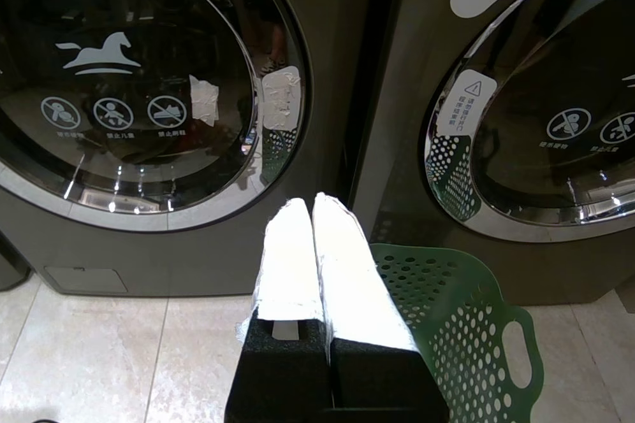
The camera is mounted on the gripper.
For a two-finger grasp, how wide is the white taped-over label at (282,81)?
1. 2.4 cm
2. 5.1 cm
2
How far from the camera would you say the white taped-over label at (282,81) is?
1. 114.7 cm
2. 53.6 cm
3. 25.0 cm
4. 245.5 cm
2
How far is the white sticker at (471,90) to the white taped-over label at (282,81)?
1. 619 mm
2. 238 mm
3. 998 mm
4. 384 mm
2
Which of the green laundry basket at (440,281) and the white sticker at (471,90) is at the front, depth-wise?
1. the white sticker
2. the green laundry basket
1
